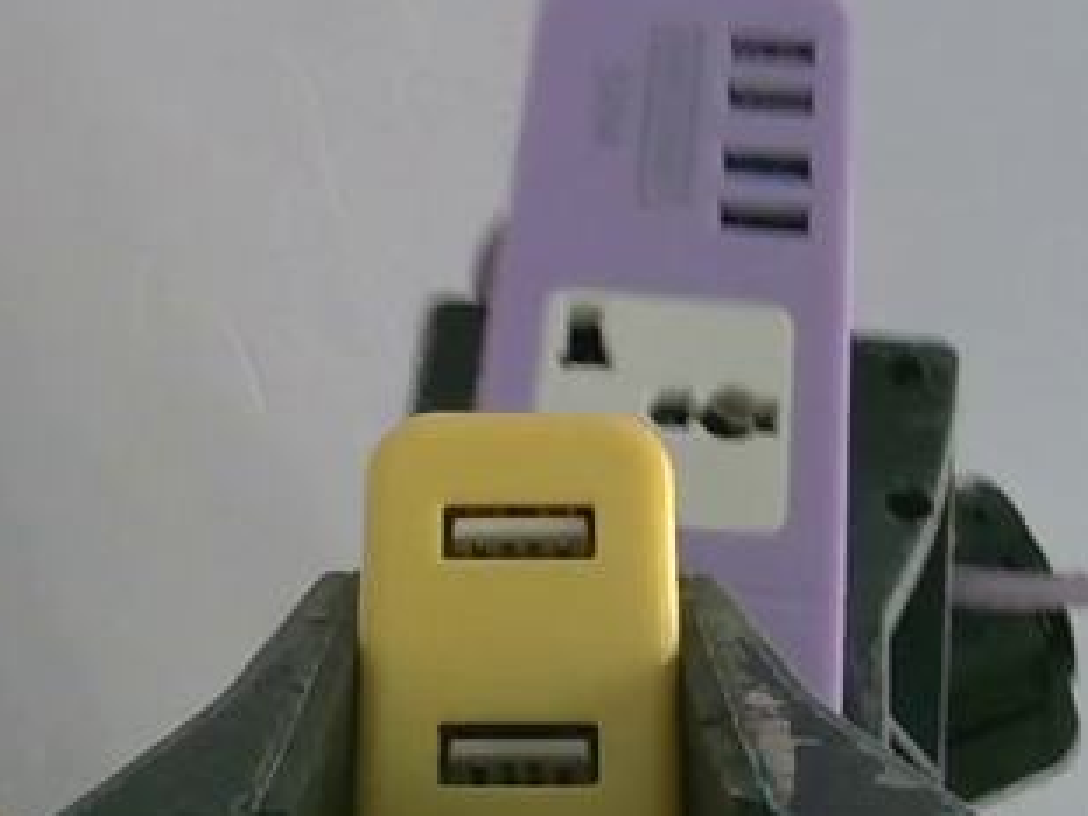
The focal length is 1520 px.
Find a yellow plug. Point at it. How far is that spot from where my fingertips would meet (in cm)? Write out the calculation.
Where the fingertips would meet: pixel (525, 608), depth: about 14.9 cm
Yellow plug: pixel (516, 590), depth: about 11.9 cm
Ahead = object depth - fingertip depth = 11.9 - 14.9 = -3.0 cm
Right of the fingertips: about 0.0 cm
Down from the fingertips: about -0.5 cm
Distance = sqrt(ahead^2 + right^2 + down^2) = sqrt((-3.0)^2 + 0.0^2 + (-0.5)^2) = 3.0 cm
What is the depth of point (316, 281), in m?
0.73
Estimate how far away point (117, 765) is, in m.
0.72
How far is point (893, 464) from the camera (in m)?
0.25
